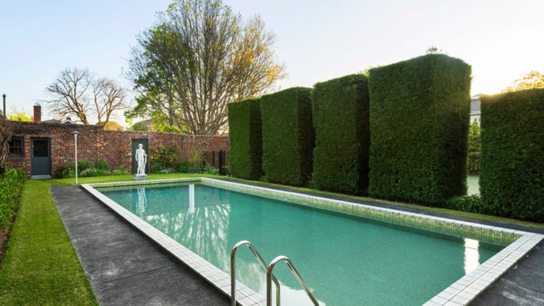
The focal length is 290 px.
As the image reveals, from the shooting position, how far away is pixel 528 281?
3061 mm

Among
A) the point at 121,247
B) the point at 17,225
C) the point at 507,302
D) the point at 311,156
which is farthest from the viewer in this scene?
the point at 311,156

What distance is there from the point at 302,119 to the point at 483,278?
26.9 feet

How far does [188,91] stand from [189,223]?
53.0 ft

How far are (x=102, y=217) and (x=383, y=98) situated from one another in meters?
7.54

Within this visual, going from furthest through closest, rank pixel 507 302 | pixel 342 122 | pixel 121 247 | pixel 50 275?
1. pixel 342 122
2. pixel 121 247
3. pixel 50 275
4. pixel 507 302

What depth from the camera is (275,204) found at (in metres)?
8.53

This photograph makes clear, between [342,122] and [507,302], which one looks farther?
[342,122]

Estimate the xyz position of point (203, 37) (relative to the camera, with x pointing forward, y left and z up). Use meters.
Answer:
(19.69, 4.69, 7.90)

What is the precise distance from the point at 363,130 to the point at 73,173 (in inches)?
519

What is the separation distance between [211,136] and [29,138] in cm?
901

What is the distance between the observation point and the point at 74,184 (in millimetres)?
10734

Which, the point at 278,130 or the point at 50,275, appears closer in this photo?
the point at 50,275

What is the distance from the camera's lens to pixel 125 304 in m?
2.59

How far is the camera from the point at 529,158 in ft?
18.4

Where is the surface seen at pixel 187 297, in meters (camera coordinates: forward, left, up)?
(2.74, 0.80, -1.37)

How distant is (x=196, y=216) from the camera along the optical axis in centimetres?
721

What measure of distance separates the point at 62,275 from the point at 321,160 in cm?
791

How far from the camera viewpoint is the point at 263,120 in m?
12.4

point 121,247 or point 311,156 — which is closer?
point 121,247

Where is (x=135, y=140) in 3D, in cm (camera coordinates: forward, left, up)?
(1617, 771, 69)

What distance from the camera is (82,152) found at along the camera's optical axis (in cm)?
1450

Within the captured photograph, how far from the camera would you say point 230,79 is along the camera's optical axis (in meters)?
21.0
